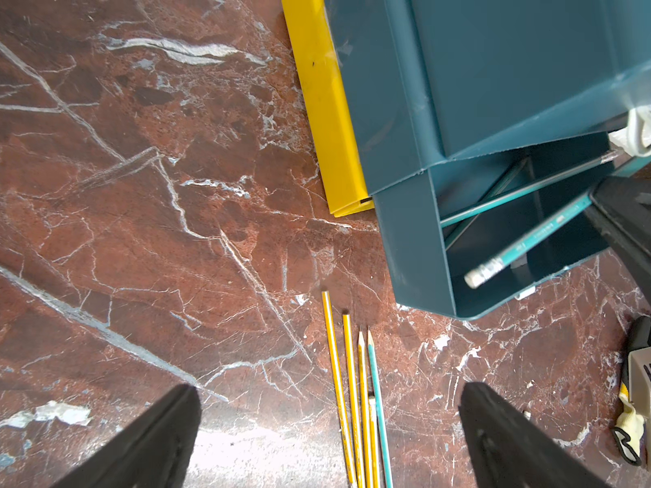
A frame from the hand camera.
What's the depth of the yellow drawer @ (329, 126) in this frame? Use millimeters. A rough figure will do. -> approx. 220 millimetres
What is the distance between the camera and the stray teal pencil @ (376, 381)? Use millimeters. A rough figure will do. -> approx. 277 millimetres
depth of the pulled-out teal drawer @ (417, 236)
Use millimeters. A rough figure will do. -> approx. 164 millimetres
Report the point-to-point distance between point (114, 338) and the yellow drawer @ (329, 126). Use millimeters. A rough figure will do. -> approx. 224 millimetres
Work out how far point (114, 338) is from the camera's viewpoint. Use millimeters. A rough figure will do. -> approx. 208 millimetres
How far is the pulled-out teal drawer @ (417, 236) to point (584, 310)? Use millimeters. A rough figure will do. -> approx. 428 millimetres
